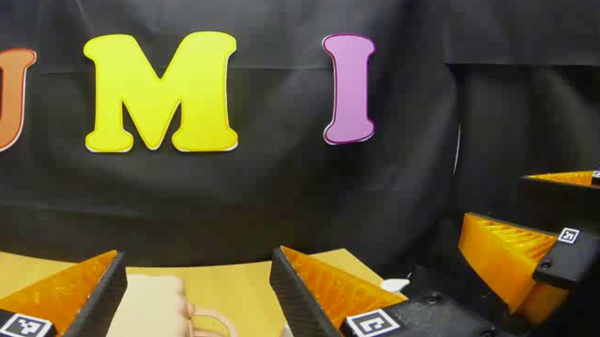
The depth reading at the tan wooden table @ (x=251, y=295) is 60.8 cm.
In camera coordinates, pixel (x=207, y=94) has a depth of 57.5 cm.
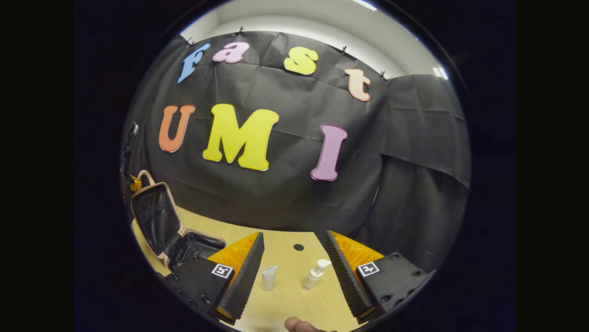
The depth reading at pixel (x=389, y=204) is 79.3 cm.
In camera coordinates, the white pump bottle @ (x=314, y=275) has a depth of 34.4 cm.
